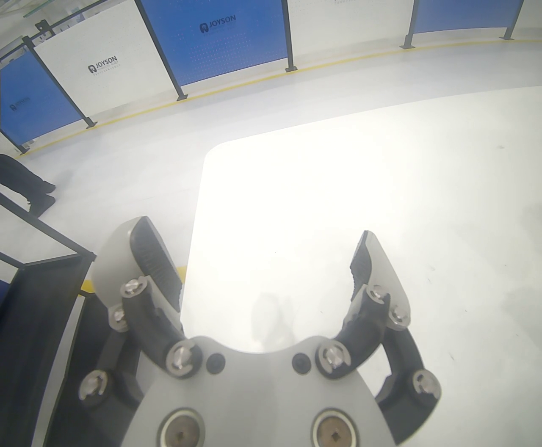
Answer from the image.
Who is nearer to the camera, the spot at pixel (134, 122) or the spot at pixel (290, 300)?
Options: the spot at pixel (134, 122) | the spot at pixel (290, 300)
the spot at pixel (290, 300)
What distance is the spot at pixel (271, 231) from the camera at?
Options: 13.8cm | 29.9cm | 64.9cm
29.9cm
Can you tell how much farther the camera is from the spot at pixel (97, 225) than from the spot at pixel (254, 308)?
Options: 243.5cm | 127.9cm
127.9cm
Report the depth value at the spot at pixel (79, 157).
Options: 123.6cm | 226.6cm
226.6cm
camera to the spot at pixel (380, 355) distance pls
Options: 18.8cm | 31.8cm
18.8cm
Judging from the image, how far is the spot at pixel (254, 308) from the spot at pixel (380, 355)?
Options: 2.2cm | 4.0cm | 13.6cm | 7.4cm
13.6cm
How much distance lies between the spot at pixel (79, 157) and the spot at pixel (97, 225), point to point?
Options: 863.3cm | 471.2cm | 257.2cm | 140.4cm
140.4cm
